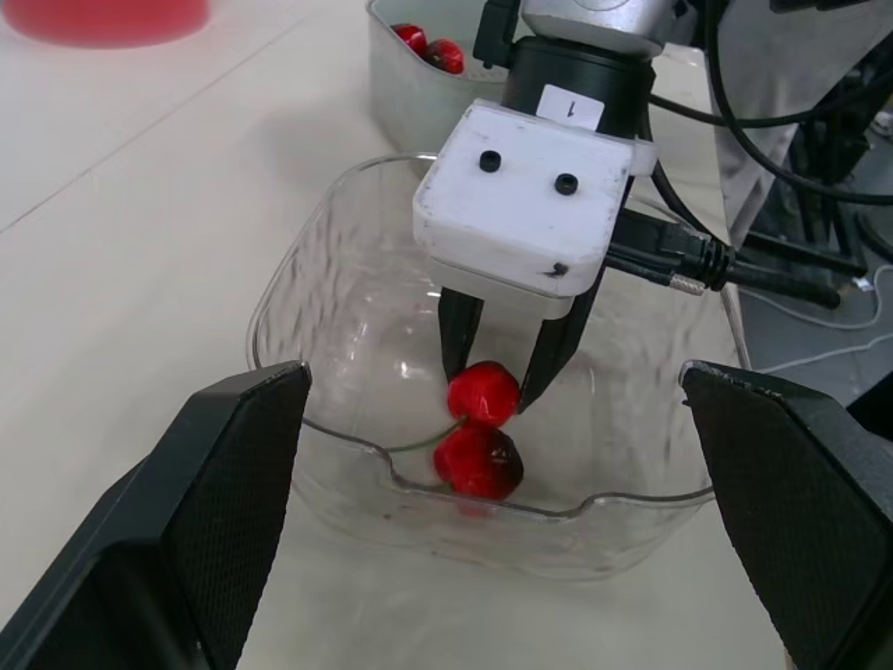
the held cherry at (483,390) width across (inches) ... 1.1
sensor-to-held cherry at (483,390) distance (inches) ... 8.5
